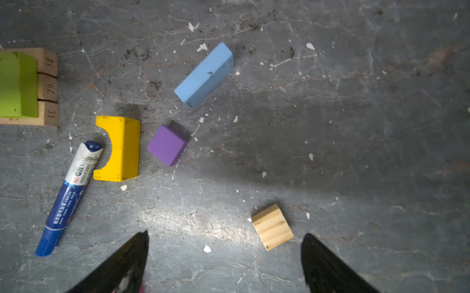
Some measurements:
Do you know how wide the magenta block @ (167, 145) is?
=> That'd be about 32 millimetres.
Along its longest axis, how long is the marker pen?
=> Looks like 130 millimetres.
Can you tell how far the marker pen is from the camera?
=> 169 millimetres, roughly.
Report the depth value at the magenta block @ (167, 145).
=> Roughly 164 millimetres from the viewpoint.
